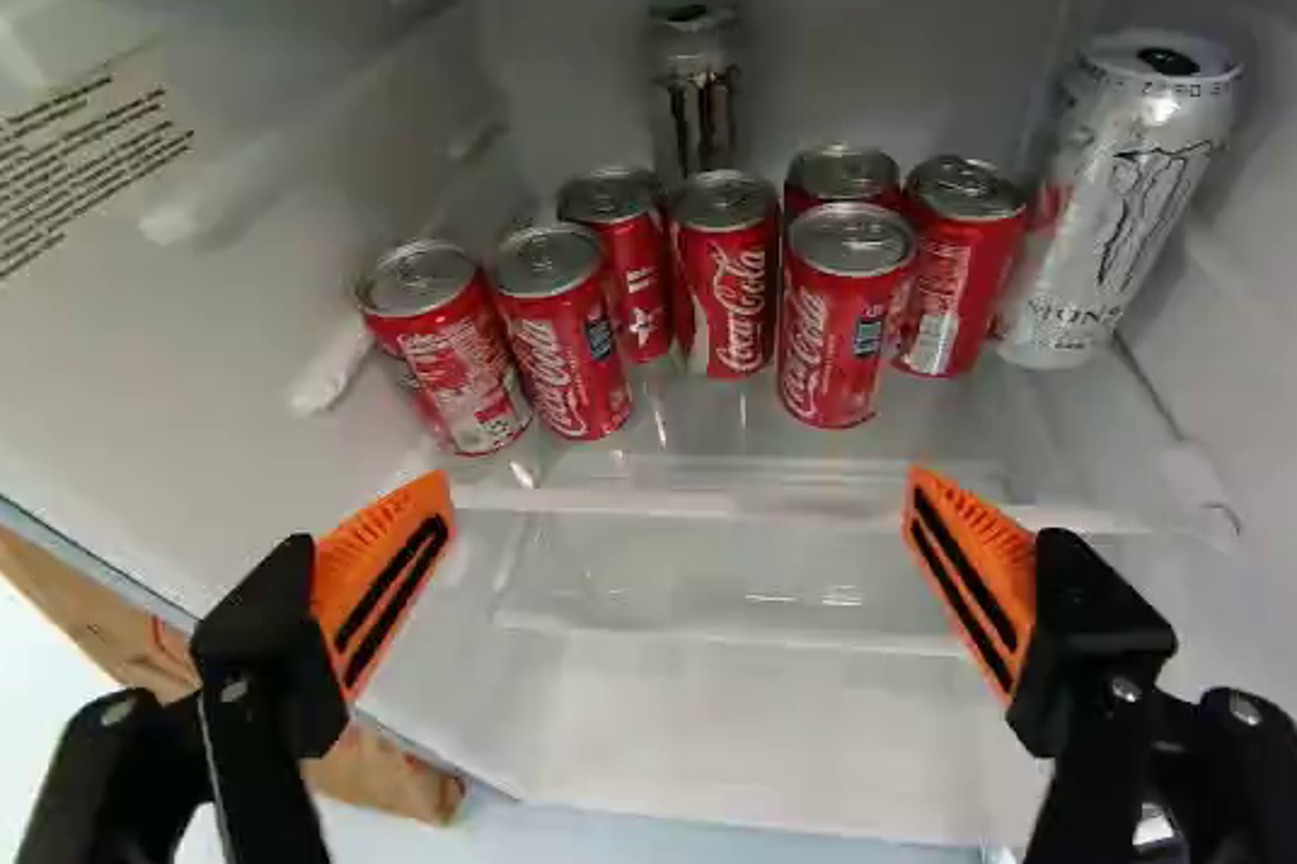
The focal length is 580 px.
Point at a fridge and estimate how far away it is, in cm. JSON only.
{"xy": [177, 85], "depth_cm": 18.4}
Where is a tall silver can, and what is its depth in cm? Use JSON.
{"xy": [1145, 105], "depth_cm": 21.9}
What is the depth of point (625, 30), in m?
0.386
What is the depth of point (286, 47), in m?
0.227
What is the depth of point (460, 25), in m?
0.360
